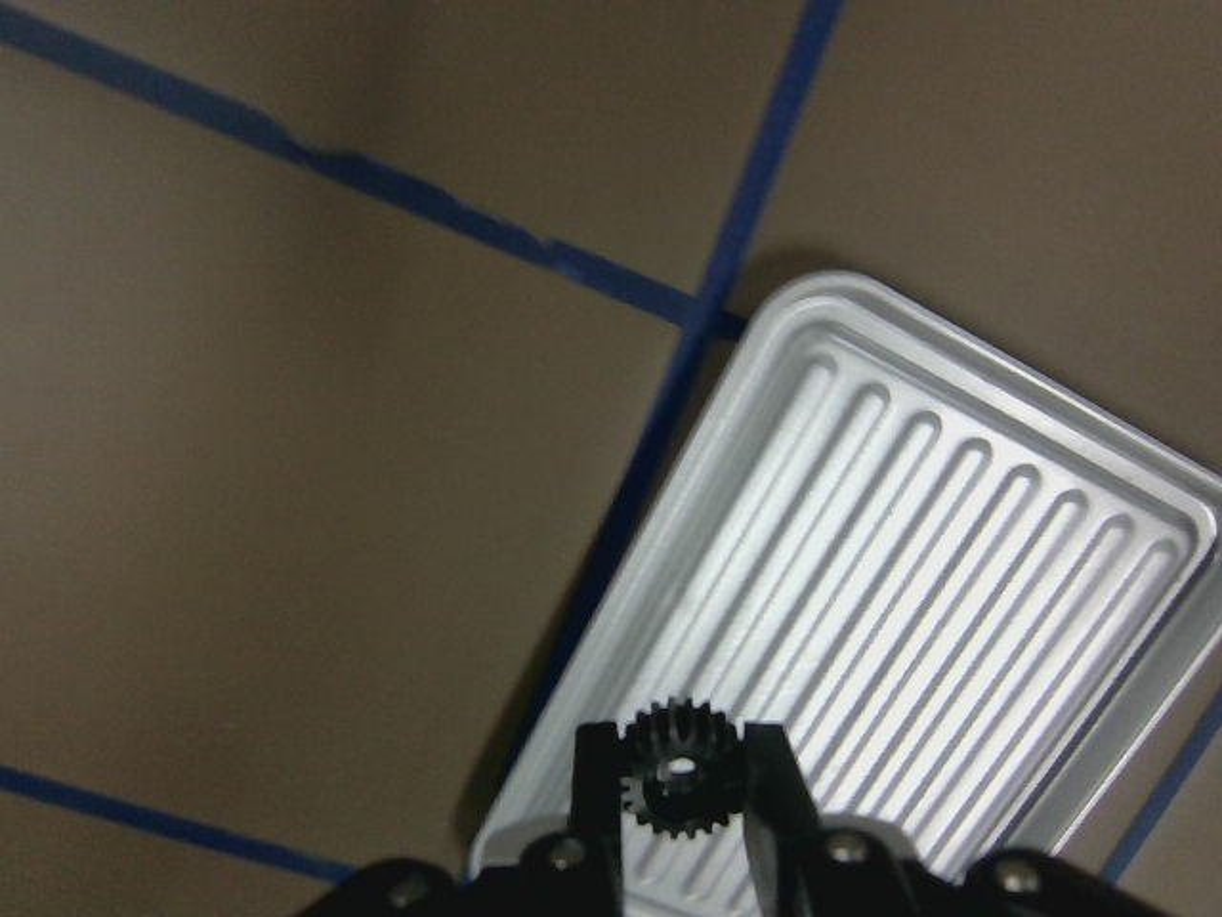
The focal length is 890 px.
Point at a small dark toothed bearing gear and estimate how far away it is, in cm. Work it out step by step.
Location: (684, 753)
Edges: (682, 701), (685, 833)
Size in the image = √((685 - 682)² + (833 - 701)²) = 132 px
Actual size ≈ 2.1 cm
Distance from the camera = focal length · actual size / size in the image = 890 · 2.1 / 132 = 14.2 cm
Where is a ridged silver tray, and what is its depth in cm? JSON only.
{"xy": [909, 554], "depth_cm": 29.7}
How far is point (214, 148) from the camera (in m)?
0.249
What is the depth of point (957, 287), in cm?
27.4
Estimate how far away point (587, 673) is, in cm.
30.4
